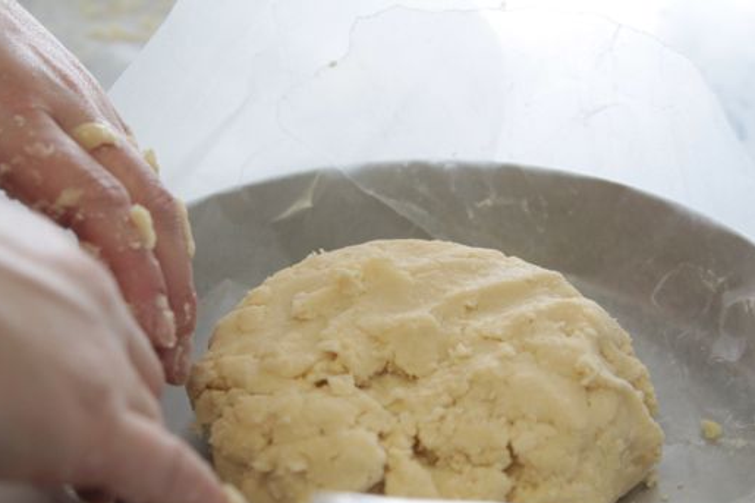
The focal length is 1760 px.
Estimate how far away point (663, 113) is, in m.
0.706
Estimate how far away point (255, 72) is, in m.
0.744
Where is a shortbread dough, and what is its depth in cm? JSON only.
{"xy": [425, 386], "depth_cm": 57.0}
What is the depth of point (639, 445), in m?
0.578
